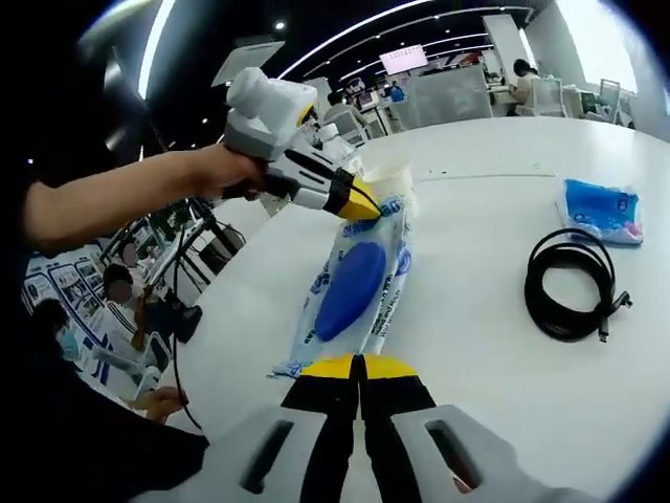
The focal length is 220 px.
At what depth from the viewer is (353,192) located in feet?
0.74

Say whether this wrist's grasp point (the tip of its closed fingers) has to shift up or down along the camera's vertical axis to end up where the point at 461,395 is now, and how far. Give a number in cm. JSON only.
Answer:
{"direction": "down", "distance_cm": 5.7}

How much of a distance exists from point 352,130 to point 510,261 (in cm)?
294.7

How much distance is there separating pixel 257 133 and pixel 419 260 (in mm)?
227

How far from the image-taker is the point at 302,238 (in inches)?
17.93

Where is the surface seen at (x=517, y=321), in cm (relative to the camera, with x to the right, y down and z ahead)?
(15.3, 6.1, 15.4)

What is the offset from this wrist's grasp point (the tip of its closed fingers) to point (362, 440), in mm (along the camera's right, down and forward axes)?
(-2, 99, 8)

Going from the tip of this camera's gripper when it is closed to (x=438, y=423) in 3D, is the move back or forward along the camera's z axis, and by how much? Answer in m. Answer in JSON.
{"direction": "back", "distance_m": 0.077}

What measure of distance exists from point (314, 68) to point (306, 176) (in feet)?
17.99

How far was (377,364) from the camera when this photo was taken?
3.74 inches

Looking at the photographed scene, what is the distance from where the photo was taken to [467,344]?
6.51 inches

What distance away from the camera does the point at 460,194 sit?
335mm

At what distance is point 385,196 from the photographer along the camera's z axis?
0.31 meters

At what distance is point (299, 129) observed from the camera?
0.566ft

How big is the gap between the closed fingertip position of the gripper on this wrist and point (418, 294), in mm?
120

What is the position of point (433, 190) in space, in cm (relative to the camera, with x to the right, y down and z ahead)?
(15.4, -12.1, 37.9)

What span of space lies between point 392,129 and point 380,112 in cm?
34.4

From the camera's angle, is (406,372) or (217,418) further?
(217,418)

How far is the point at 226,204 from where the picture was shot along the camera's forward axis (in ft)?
6.26

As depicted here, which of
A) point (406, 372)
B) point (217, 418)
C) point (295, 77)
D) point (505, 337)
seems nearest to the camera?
point (406, 372)

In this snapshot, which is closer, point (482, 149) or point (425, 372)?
point (425, 372)

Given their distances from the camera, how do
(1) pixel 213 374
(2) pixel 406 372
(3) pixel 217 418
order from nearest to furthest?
(2) pixel 406 372, (3) pixel 217 418, (1) pixel 213 374

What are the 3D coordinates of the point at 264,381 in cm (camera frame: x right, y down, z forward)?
(-10.3, 15.1, 21.8)

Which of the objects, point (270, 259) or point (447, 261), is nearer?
point (447, 261)

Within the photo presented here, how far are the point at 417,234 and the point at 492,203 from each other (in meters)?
0.13

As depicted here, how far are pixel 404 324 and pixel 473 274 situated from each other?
94 mm

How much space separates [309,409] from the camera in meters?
0.06
